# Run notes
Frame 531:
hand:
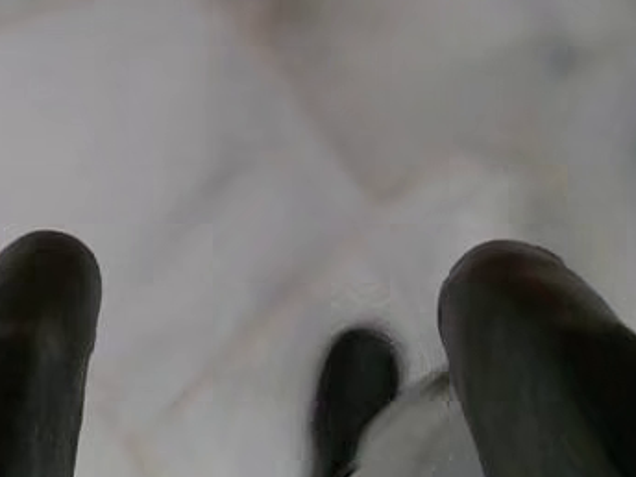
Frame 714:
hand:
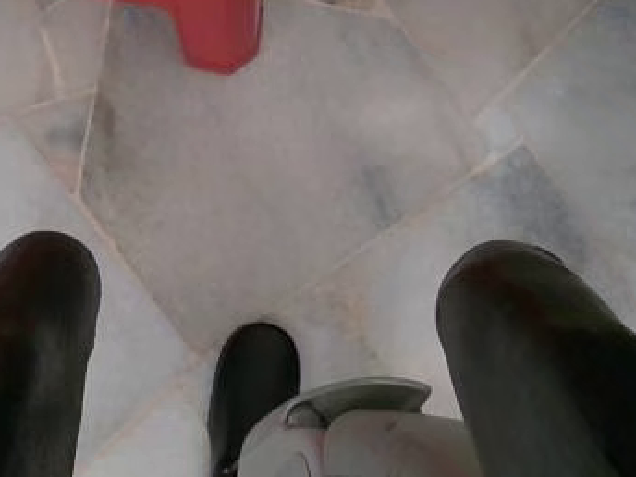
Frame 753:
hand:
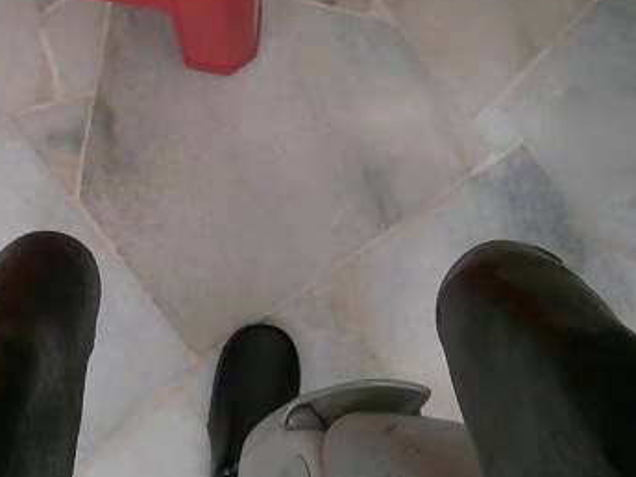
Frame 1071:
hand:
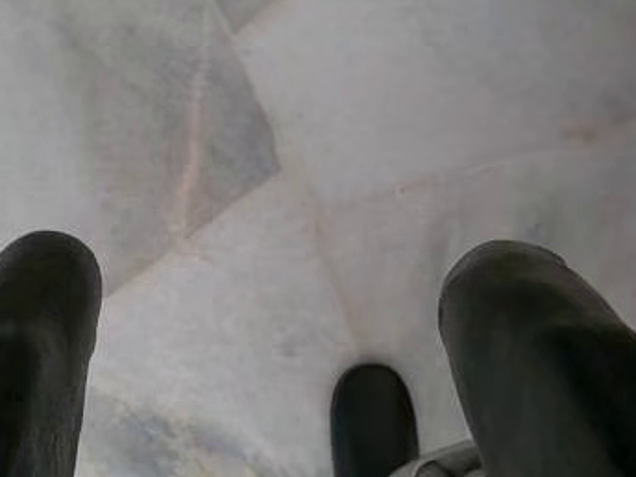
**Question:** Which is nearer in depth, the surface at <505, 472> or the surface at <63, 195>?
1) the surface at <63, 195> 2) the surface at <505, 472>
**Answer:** 2

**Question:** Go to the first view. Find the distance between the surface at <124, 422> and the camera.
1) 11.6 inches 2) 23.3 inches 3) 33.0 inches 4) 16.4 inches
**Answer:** 2

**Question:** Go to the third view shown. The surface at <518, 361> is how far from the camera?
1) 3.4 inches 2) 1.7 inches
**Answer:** 1

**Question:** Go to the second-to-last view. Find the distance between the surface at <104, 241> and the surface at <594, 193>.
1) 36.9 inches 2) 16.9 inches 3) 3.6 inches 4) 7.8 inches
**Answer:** 2

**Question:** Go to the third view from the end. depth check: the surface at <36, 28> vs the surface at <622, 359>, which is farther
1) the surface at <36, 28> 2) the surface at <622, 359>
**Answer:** 1

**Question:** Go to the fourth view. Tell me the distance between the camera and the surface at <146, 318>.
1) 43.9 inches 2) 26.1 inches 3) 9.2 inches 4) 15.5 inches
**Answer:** 2

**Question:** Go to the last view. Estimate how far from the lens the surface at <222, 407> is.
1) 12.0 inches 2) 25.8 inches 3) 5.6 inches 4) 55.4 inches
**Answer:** 2

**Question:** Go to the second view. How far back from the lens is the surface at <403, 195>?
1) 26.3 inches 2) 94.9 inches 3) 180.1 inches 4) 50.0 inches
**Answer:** 1

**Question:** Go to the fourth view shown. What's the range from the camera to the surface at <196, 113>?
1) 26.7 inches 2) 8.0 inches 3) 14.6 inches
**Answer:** 1

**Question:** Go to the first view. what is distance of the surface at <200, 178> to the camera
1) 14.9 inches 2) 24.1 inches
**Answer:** 2

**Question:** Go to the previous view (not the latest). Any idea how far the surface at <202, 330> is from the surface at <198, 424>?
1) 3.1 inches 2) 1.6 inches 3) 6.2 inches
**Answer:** 1

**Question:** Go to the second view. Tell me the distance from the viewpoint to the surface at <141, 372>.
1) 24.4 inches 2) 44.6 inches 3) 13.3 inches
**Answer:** 1

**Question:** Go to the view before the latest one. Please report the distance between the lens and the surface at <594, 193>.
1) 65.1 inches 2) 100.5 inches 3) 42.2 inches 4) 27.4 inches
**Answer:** 4

